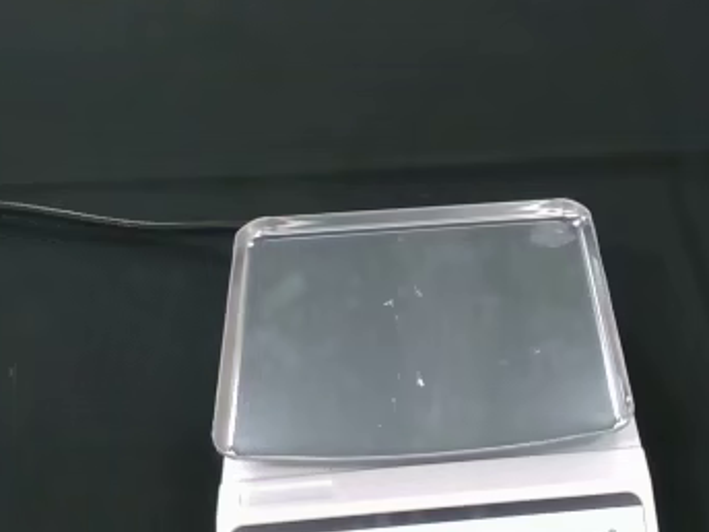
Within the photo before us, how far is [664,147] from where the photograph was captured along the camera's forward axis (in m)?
0.795

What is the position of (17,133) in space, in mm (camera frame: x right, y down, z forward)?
(-217, -87, 842)

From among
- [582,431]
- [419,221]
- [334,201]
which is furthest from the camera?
[334,201]

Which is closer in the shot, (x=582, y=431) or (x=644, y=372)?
(x=582, y=431)

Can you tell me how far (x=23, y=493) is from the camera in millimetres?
629

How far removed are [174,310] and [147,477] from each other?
0.371 feet

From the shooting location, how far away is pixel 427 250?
2.092 feet

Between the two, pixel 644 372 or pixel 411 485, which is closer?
pixel 411 485

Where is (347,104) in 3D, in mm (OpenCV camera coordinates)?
(-5, -109, 846)

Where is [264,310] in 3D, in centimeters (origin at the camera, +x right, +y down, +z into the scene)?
(-4.3, 2.1, 61.4)

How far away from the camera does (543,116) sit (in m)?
0.826

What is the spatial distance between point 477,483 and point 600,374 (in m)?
0.077

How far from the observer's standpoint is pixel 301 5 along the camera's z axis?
943mm

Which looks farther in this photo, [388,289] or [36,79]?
[36,79]

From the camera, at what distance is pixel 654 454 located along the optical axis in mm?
618

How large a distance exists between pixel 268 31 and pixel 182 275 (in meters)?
0.256

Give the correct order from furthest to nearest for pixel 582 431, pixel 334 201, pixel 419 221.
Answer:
pixel 334 201
pixel 419 221
pixel 582 431

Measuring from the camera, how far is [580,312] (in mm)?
596

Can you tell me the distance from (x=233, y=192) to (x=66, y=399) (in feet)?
0.581

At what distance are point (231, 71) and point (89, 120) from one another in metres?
0.103

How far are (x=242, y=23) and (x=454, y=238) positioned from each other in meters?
0.355

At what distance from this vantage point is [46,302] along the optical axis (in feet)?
2.377

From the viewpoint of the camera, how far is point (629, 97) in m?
0.836
